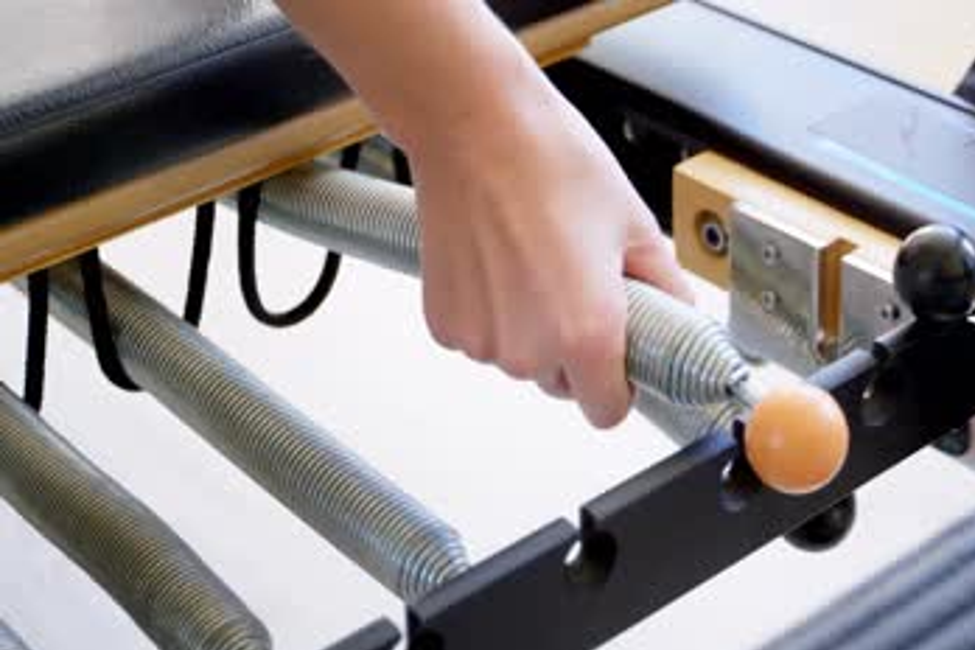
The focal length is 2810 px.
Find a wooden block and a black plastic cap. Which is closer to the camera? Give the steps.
Wooden block: pixel (881, 250), depth ≈ 116.0 cm
Black plastic cap: pixel (939, 275), depth ≈ 99.9 cm
Comparison: 99.9 < 116.0
Closer: black plastic cap
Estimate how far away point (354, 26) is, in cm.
97.9
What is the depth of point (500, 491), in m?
1.505
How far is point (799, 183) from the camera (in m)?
1.210
